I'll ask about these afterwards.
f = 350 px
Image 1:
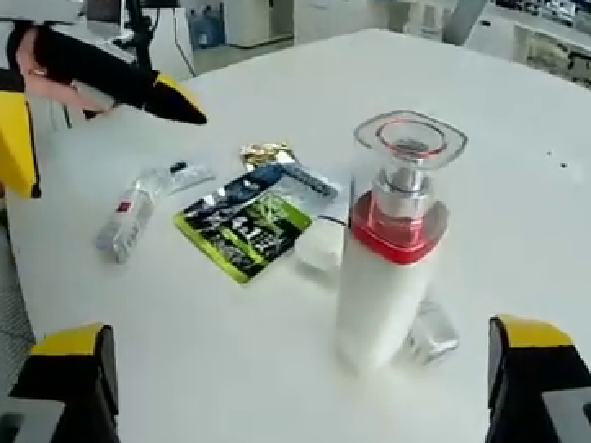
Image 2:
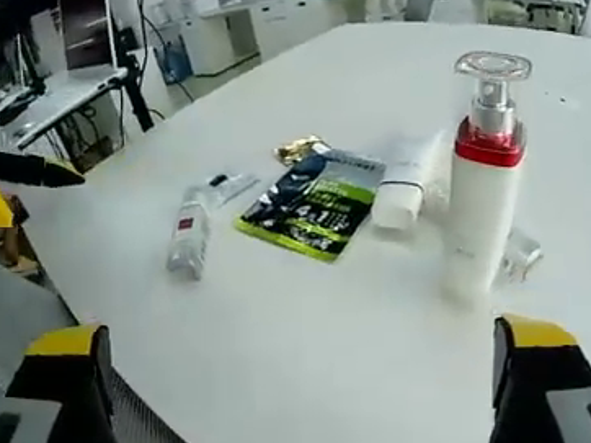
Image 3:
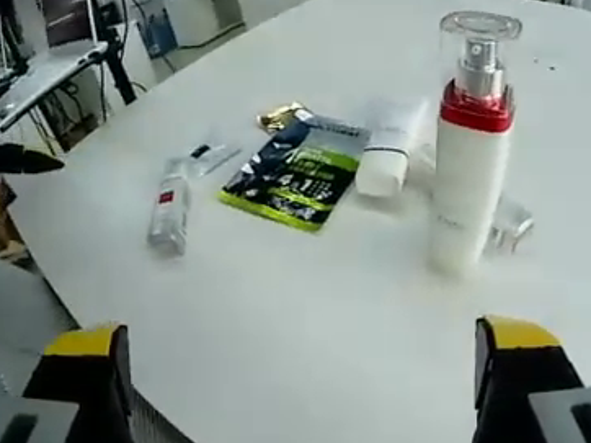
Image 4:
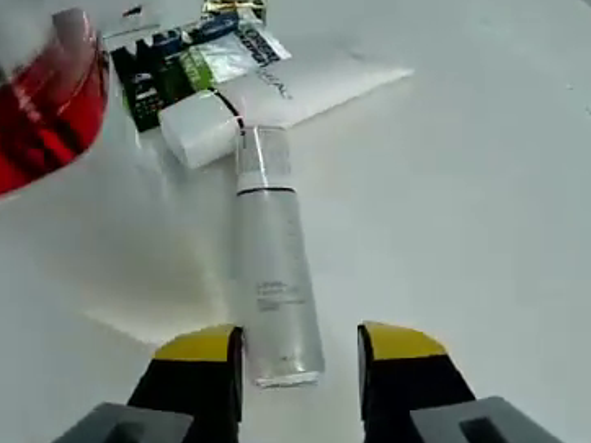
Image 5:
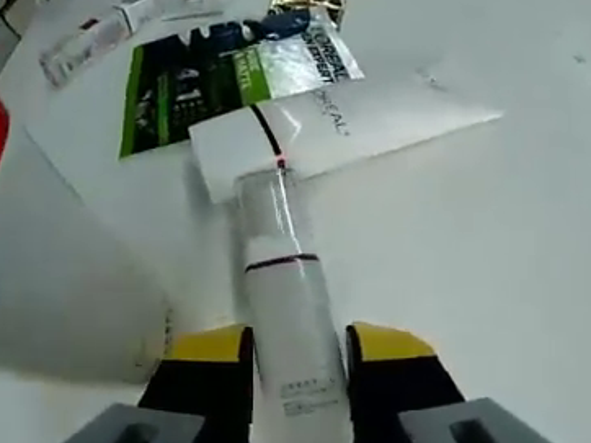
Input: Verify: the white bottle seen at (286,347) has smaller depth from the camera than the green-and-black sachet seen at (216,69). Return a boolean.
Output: True
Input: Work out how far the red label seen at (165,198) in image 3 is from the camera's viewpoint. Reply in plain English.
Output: Maybe 0.31 m.
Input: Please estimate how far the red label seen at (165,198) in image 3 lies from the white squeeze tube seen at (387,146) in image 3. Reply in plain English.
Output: Straight line: 0.21 m.
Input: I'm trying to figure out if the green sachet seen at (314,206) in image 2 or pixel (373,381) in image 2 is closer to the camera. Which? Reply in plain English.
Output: It's pixel (373,381) in image 2.
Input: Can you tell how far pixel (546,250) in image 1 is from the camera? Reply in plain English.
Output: Its depth is about 0.27 m.
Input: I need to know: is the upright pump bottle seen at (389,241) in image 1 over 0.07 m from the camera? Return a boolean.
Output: True
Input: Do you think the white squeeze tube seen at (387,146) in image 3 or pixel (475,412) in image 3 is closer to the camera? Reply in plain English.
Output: Pixel (475,412) in image 3, by the look of it.
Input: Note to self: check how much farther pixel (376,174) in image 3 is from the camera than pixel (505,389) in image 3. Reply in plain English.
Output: I'd say 0.21 m.
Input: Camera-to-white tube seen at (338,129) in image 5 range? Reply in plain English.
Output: The depth is 0.15 m.
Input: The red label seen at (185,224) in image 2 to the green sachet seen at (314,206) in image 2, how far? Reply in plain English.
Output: About 0.13 m.
